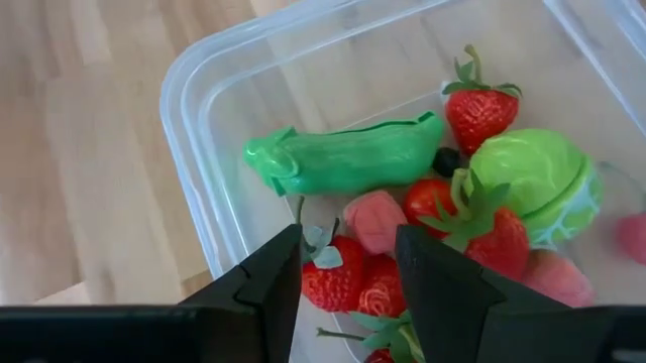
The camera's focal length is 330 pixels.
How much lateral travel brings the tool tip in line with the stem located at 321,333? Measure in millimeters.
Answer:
Around 12 mm left.
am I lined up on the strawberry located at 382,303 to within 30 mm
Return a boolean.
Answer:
False
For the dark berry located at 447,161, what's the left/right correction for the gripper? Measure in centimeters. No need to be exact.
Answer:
5 cm right.
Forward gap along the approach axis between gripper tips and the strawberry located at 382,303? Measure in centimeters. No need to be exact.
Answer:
Around 2 cm to go.
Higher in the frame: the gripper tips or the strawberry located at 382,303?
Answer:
The gripper tips are higher in the frame.
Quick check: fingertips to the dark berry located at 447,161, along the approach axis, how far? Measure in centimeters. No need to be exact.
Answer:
Estimated 6 cm.
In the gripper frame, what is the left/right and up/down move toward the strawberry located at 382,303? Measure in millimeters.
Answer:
Go 14 mm right and 40 mm down.
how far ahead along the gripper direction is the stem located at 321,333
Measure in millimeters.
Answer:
25 mm in the pointing direction.
